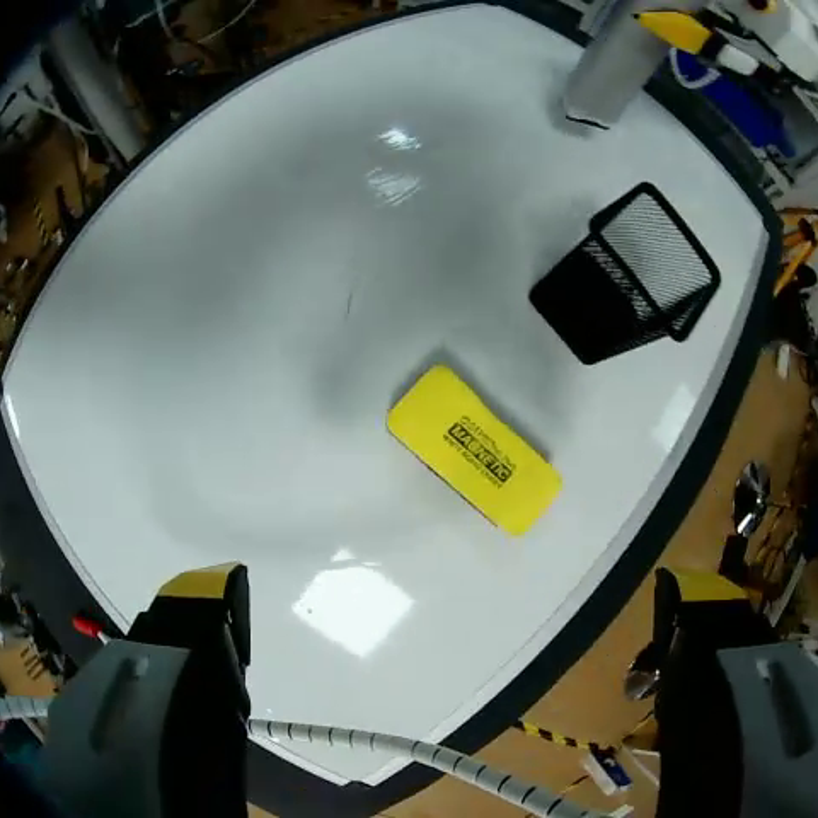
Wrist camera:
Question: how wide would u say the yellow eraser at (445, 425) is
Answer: About 47 mm across.

